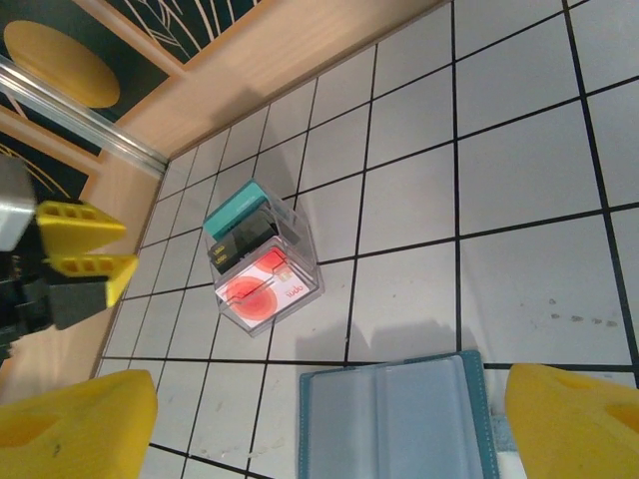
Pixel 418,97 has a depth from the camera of 413 millimeters.
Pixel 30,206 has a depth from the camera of 218 millimeters.
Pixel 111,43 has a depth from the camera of 615 millimeters.
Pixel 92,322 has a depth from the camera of 730 millimeters.
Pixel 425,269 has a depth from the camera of 325 millimeters.
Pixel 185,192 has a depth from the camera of 703 millimeters.
